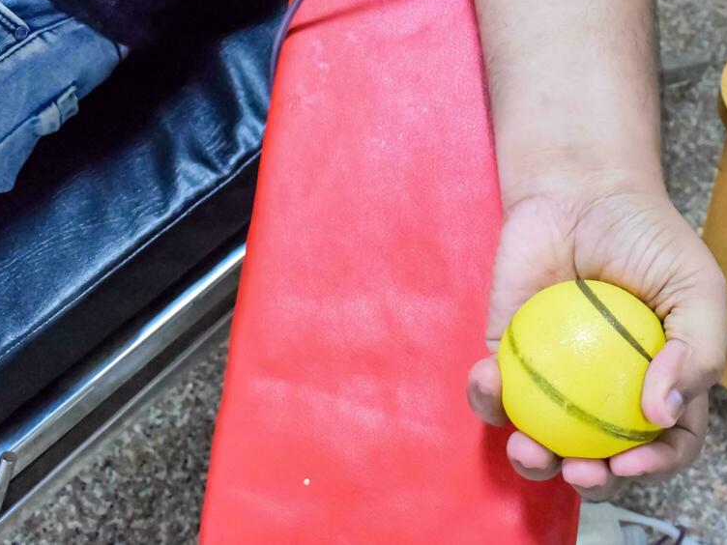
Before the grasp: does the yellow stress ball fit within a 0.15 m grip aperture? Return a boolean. True
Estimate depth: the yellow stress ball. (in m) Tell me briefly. 0.532 m.
